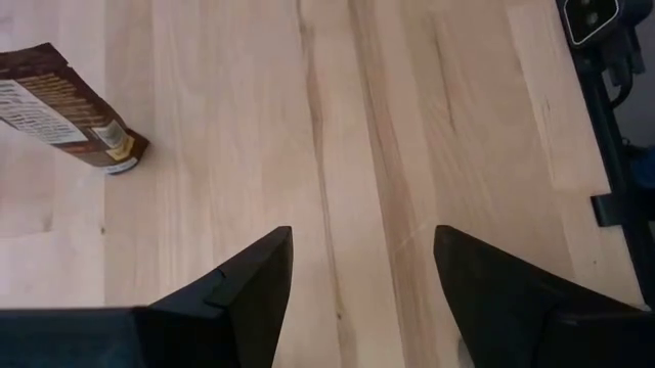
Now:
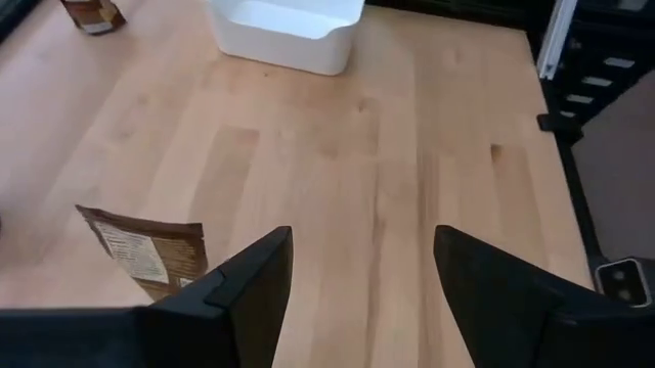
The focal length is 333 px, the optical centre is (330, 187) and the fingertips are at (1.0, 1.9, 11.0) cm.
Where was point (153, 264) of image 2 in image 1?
[56, 121]
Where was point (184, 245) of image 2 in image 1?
[57, 80]
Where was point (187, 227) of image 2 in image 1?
[36, 51]
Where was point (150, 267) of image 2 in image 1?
[57, 126]
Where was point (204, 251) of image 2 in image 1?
[86, 84]
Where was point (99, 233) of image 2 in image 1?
out of view
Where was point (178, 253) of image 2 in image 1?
[59, 92]
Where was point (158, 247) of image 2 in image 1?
[36, 93]
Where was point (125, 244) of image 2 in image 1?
[10, 104]
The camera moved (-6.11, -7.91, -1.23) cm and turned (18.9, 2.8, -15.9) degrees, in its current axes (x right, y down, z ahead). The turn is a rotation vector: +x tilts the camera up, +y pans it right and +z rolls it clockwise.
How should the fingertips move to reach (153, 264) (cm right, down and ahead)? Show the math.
In image 1: (56, 121)
Lens distortion: small
Corrected for the turn = (56, 121) rotated by (-18.9, -2.8, 15.9) degrees = (55, 156)
Disparity in y = 156 − 264 = -108 px
Pixels from centre = 156 − 187 = -31 px
Depth = (focal length × move down − pixels from centre × move ahead) ÷ disparity = (333 × (-7.91) − (-31) × (-1.23)) ÷ (-108) = (-2634.03 − 38.13) ÷ (-108) = -2672.16 ÷ (-108) = 24.7 cm
Right of the camera ≈ -13.3 cm
Down from the camera ≈ 5.8 cm
From the fingertips = (right, down, depth) − fingertips = (-13.3, 5.8, 24.7) − (1.0, 1.9, 11.0) = (-14.3, 3.9, 13.7) cm
Would the fingertips close on that exact spot? no
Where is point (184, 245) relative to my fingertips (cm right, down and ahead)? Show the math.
In image 1: (57, 80)
Lens distortion: small
Corrected for the turn = (57, 80) rotated by (-18.9, -2.8, 15.9) degrees = (77, 122)
Disparity in y = 122 − 245 = -123 px
Pixels from centre = 122 − 187 = -65 px
Depth = (focal length × move down − pixels from centre × move ahead) ÷ disparity = (333 × (-7.91) − (-65) × (-1.23)) ÷ (-123) = (-2634.03 − 79.95) ÷ (-123) = -2713.98 ÷ (-123) = 22.1 cm
Right of the camera = (x − centre x) × depth ÷ focal length = (184 − 330) × 22.1 ÷ 333 = -9.7 cm
Down from the camera = (y − centre y) × depth ÷ focal length = (245 − 187) × 22.1 ÷ 333 = 3.8 cm
From the fingertips = (right, down, depth) − fingertips = (-9.7, 3.8, 22.1) − (1.0, 1.9, 11.0) = (-10.7, 1.9, 11.1) cm
Would the fingertips close on that exact spot? no
